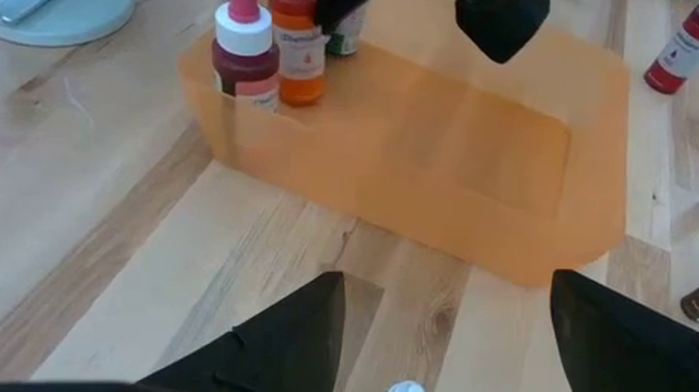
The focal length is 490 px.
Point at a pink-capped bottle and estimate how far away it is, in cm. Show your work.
Position in the image: (245, 56)
Endpoints: (215, 38), (272, 38)
Apparent span = 272 - 215 = 57 px
Real span ≈ 2.8 cm
Distance from the camera = focal length · real span / apparent span = 490 · 2.8 / 57 = 24.1 cm
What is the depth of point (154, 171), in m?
0.291
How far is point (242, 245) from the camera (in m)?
0.276
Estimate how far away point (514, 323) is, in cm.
28.6
